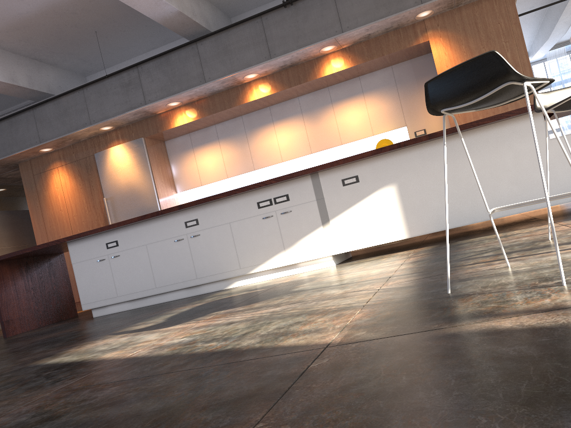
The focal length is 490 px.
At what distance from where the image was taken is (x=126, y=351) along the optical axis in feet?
8.01

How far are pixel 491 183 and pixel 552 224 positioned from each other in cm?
279

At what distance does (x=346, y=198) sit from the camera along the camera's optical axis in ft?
15.3

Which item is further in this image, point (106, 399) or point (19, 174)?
point (19, 174)

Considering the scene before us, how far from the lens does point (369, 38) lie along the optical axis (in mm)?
6602

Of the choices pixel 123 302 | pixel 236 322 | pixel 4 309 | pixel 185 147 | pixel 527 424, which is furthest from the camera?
pixel 185 147

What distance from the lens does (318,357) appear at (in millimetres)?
1419

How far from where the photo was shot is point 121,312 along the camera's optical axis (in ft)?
17.9

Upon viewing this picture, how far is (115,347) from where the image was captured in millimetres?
2683

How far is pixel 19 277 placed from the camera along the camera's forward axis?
621 centimetres

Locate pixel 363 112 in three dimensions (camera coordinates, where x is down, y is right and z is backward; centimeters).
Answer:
(-164, 84, -724)

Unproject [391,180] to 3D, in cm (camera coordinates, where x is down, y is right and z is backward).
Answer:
(-41, 78, -454)

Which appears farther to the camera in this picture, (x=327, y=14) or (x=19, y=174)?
(x=19, y=174)

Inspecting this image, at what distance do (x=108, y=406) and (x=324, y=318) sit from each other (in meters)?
0.89

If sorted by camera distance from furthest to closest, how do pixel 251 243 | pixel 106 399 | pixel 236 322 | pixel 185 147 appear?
pixel 185 147, pixel 251 243, pixel 236 322, pixel 106 399

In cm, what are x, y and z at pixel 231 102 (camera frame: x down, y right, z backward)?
(-181, -110, -727)

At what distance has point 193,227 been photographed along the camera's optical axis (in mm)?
5176

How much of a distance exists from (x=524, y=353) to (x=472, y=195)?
3473 millimetres

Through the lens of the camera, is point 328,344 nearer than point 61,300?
Yes

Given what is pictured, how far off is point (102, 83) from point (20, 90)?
125cm

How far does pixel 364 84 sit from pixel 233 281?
3.73m

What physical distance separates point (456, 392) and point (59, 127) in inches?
317

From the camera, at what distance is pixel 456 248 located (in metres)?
3.63
